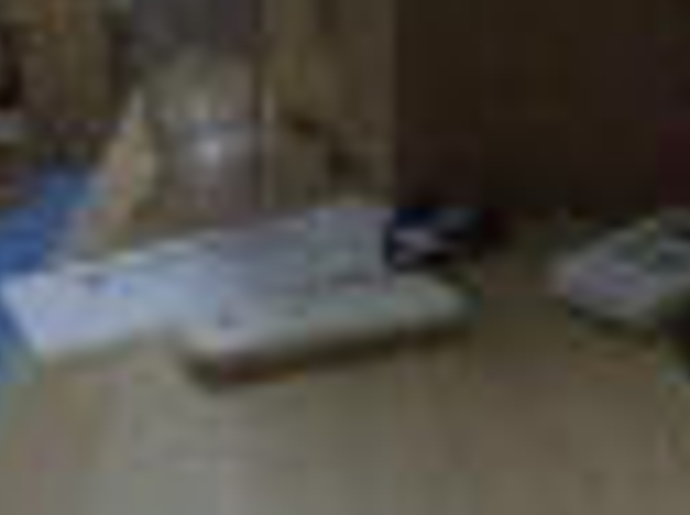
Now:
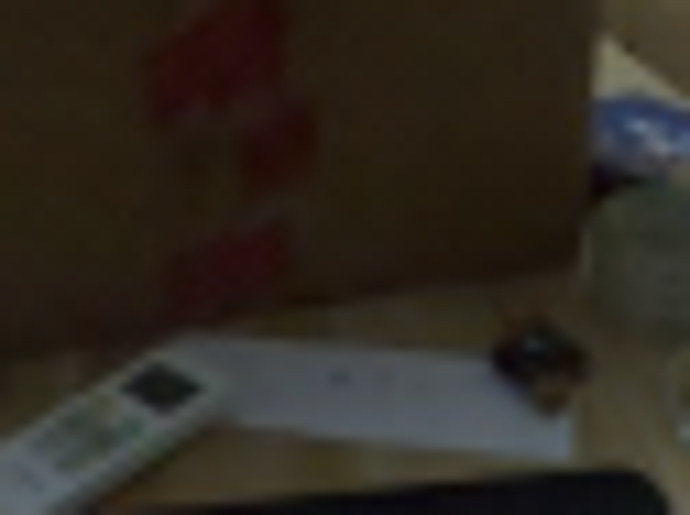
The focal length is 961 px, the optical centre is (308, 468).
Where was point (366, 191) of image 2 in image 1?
out of view
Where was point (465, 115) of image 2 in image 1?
out of view
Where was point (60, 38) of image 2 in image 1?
out of view
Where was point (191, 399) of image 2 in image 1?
out of view
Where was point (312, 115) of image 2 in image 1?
out of view
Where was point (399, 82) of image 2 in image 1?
out of view
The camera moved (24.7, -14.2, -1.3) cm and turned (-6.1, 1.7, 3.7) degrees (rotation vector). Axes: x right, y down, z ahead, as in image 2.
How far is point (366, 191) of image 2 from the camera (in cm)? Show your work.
Match in image 1: out of view, so can't triangulate
Estimated depth ~ 50.0 cm
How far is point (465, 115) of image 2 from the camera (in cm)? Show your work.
Match in image 1: out of view, so can't triangulate
Estimated depth ~ 48.3 cm
